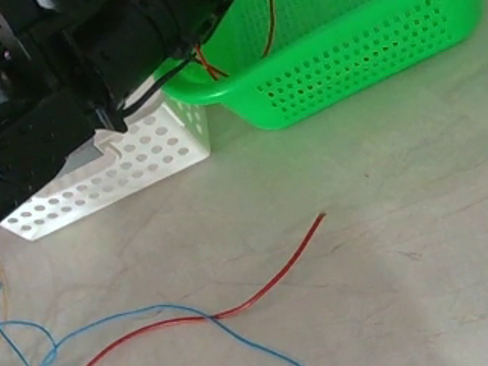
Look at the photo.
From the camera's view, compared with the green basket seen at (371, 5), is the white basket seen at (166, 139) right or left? left
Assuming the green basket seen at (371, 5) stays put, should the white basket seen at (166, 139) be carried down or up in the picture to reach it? up
